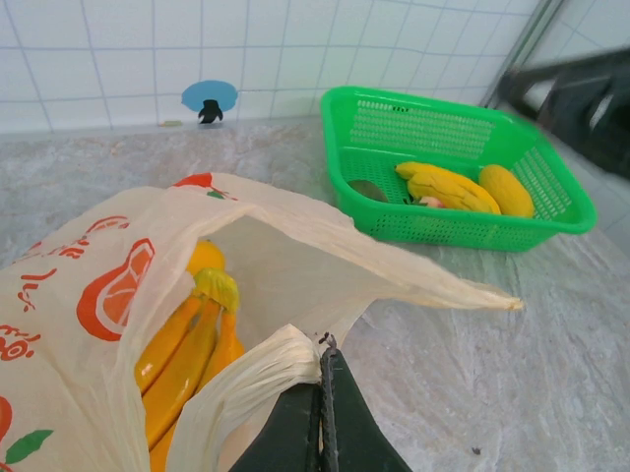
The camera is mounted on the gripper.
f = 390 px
Q1. Pick the nearer of the surface at (57,114) and the surface at (359,425). Reply in plain English.
A1. When the surface at (57,114) and the surface at (359,425) are compared by distance to the camera, the closer is the surface at (359,425).

Q2. Pick the nearer of the surface at (302,214) and the surface at (415,241). Reply in plain English.
A2. When the surface at (302,214) and the surface at (415,241) are compared by distance to the camera, the closer is the surface at (302,214).

Q3. I need the actual distance from the surface at (57,114) to the surface at (136,183), not the on-screen one. Reply in plain English.
A3. distance from the surface at (57,114) to the surface at (136,183) is roughly 17.4 centimetres

Q4. what's the real distance the surface at (302,214) to the surface at (463,239)
Reply in plain English.
A4. The distance from the surface at (302,214) to the surface at (463,239) is 34.1 centimetres.

Q5. How far is the surface at (463,239) from me, looking through this camera? Reply in plain English.
A5. The surface at (463,239) has a depth from the camera of 52.9 centimetres.

Q6. How far away does the surface at (136,183) sit from the point where this was shot? Reply in plain English.
A6. The scene depth at the surface at (136,183) is 51.1 centimetres.

Q7. Camera distance of the surface at (49,106)? Reply in plain English.
A7. The z-distance from the camera to the surface at (49,106) is 53.8 centimetres.

